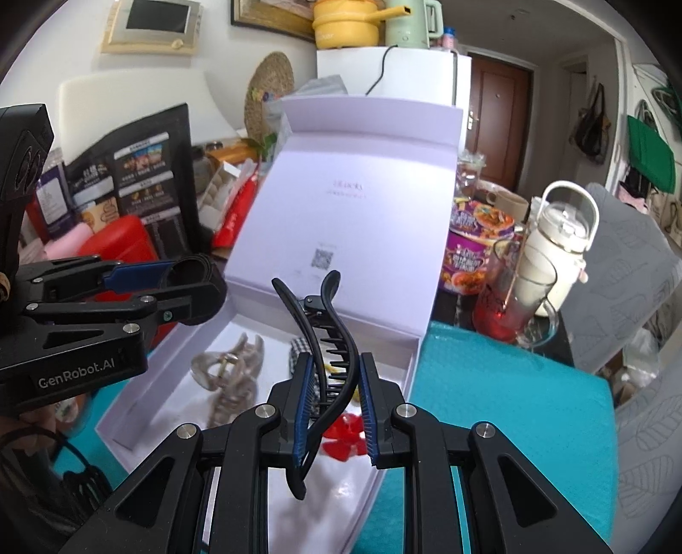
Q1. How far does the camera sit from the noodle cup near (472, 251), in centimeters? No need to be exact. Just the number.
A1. 29

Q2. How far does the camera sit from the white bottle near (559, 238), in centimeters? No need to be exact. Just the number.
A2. 24

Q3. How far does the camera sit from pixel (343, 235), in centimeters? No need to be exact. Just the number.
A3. 25

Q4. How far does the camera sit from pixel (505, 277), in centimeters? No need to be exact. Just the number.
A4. 23

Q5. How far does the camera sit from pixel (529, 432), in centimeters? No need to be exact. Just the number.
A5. 18

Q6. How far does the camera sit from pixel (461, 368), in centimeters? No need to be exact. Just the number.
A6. 25

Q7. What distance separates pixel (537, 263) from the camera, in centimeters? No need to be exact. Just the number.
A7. 24

